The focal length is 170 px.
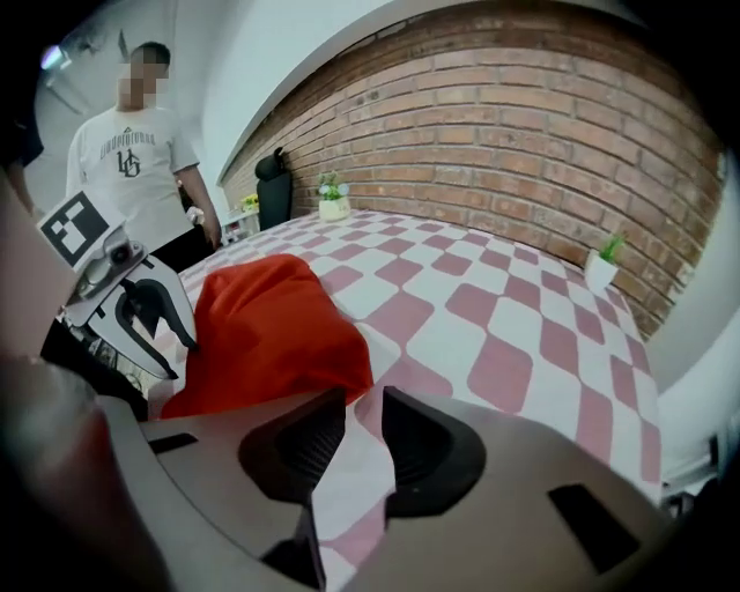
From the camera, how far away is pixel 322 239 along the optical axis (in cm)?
47.9

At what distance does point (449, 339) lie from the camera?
191 mm

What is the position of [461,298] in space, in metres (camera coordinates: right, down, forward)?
(0.143, -0.006, 0.240)

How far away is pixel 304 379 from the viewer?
11.5 centimetres

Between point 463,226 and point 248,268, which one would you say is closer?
point 248,268

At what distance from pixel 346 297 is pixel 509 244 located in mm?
448

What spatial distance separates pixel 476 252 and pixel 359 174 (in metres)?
0.585

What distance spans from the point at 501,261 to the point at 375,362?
1.121 feet

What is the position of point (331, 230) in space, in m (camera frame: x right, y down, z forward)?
(-0.112, -0.235, 0.539)

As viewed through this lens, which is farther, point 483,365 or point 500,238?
point 500,238

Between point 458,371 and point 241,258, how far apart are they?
2.005ft

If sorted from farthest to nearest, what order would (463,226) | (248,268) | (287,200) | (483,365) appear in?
(287,200) → (463,226) → (248,268) → (483,365)

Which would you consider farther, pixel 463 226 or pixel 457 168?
pixel 463 226

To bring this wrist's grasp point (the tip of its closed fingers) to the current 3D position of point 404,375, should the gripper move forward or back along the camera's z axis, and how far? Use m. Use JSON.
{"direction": "forward", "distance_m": 0.059}

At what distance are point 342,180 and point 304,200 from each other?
41.9cm

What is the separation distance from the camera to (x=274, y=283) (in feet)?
0.627

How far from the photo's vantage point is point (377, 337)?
20.5 cm

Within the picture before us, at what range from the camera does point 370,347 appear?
19.6 centimetres

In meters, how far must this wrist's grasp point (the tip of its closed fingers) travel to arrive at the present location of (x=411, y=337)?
0.113

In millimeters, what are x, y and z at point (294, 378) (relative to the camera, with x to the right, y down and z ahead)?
(-51, 54, 114)

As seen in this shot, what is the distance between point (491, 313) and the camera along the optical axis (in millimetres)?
211

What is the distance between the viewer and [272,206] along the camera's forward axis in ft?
3.290

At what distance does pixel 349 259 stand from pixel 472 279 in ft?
0.796

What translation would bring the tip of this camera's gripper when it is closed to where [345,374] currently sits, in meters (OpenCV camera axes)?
(-0.008, -0.001, 0.014)

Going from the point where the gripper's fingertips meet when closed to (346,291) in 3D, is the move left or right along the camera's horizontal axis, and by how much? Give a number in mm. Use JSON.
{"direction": "left", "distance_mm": 24}

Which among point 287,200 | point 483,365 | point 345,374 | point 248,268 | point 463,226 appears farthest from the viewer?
point 287,200

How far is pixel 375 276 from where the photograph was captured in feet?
0.995
